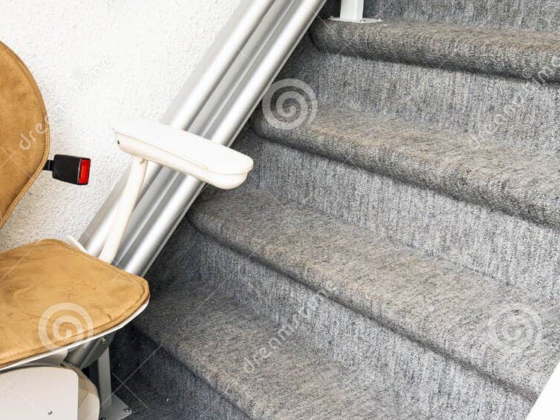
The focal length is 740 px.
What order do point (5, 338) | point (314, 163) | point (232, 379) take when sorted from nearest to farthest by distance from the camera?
point (5, 338) < point (232, 379) < point (314, 163)

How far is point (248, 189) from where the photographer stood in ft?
6.74

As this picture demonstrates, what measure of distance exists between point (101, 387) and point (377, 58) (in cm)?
109

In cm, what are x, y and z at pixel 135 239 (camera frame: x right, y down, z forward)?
(-35, 7, 177)

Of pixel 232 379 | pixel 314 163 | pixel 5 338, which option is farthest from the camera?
pixel 314 163

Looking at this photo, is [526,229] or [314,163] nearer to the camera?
[526,229]

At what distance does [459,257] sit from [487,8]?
666mm

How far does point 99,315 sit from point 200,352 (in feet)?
1.78

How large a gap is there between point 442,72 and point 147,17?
70 centimetres

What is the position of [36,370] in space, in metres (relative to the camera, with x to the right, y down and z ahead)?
(-0.42, 0.28, 1.24)

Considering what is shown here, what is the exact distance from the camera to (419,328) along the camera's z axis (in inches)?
55.6

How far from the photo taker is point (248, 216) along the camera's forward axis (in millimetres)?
1883

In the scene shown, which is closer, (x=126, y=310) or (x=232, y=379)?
(x=126, y=310)

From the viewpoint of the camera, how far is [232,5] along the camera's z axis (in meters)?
1.88

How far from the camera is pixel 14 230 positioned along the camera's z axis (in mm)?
1635

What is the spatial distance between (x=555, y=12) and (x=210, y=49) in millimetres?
783

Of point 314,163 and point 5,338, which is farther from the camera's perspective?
point 314,163

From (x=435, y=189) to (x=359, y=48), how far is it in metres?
0.52

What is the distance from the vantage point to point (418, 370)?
1.49 meters

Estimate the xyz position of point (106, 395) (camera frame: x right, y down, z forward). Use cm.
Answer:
(-44, 48, 186)

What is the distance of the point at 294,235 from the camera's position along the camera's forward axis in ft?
5.79

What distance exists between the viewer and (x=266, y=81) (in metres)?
1.88

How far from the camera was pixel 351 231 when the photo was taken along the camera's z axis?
1.77 m
